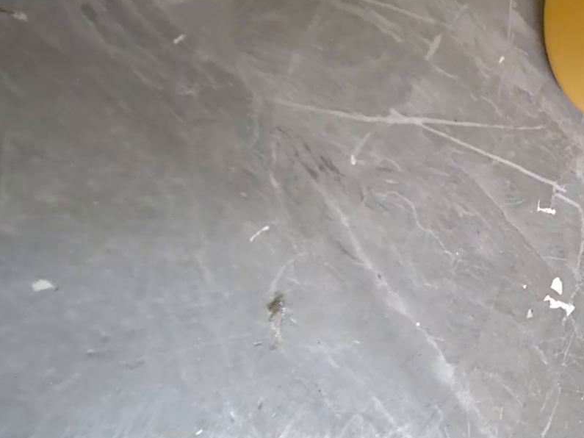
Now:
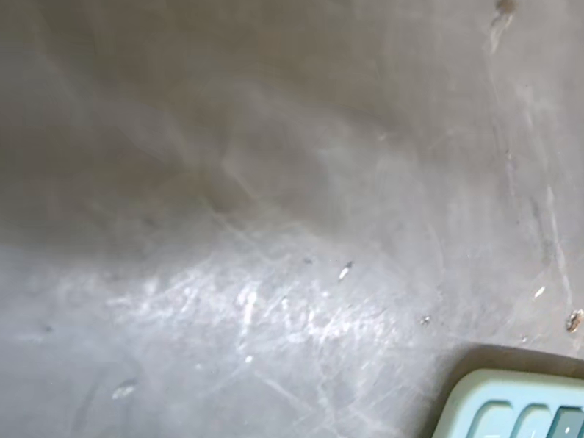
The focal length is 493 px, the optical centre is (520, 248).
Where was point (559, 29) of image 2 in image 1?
[333, 295]
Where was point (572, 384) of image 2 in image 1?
out of view
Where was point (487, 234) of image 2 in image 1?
out of view
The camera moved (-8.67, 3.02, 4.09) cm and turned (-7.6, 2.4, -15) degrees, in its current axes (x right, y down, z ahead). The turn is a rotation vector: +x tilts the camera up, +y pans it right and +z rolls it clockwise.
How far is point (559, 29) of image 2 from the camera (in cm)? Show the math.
In image 1: (333, 295)
Lens distortion: small, but non-square pixels can throw off triangulation
Estimated depth: about 13.8 cm
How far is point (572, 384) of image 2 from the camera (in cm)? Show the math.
In image 1: out of view, so can't triangulate
Estimated depth: about 20.0 cm
